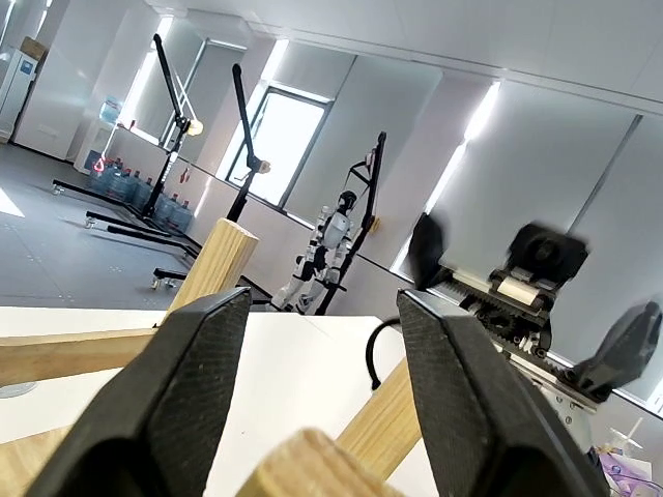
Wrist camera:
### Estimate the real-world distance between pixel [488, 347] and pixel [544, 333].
0.185 m

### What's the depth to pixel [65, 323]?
0.414 m

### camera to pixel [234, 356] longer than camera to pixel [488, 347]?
Yes

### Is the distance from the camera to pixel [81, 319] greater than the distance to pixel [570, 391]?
Yes

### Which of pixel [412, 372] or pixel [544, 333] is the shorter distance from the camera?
Pixel [412, 372]

